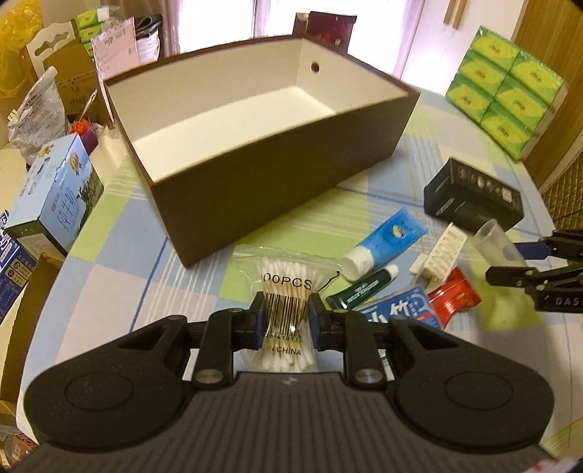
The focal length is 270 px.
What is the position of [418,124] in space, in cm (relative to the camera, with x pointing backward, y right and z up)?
(-47.1, 25.9, 21.6)

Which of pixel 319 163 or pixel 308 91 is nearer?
pixel 319 163

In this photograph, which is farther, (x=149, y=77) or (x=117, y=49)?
(x=117, y=49)

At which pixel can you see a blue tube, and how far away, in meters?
(386, 243), 0.273 meters

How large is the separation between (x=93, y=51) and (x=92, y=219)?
85.3 cm

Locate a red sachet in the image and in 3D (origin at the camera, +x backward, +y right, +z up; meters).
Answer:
(454,297), at (-0.236, 0.169, -0.067)

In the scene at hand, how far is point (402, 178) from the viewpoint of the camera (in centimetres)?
36.9

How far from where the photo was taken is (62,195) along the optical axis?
424mm

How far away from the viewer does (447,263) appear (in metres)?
0.240

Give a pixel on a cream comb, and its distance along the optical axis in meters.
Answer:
(442, 252), 0.246 meters

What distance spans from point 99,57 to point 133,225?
3.020 ft

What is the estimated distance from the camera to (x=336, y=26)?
38.4cm

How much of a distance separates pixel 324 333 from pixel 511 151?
26.23 inches

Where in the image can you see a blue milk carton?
[54,196]

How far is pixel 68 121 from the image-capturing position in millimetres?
717

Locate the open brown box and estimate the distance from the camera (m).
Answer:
(276,170), 0.232 m

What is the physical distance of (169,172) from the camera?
1.059 feet

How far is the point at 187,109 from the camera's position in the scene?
0.377 metres

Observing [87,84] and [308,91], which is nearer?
[308,91]

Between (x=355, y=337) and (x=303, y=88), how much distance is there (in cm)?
49.8

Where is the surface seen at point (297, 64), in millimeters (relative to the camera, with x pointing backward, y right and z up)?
(-440, 15, 315)

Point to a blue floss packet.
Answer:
[400, 310]

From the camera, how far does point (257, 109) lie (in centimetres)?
42.3
